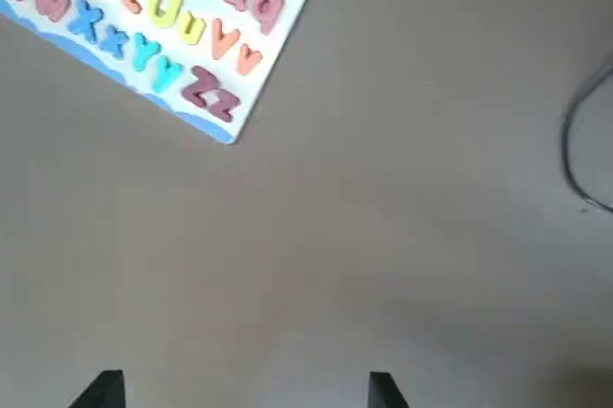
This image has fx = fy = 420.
sideways and up-down fingertip shift to the alphabet puzzle board @ x=151, y=33: 10.9 centimetres left, 21.6 centimetres up
fingers to the alphabet puzzle board @ x=151, y=33 forward along the gripper's axis: 26.1 centimetres
